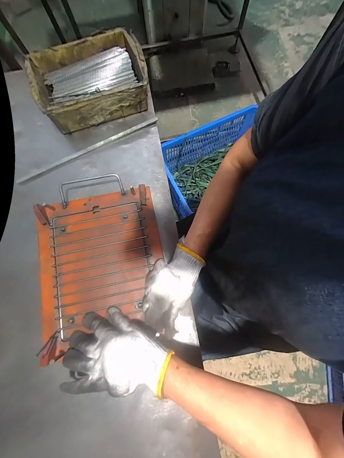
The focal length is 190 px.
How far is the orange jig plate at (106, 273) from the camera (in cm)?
38.0
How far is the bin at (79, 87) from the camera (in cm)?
46.0
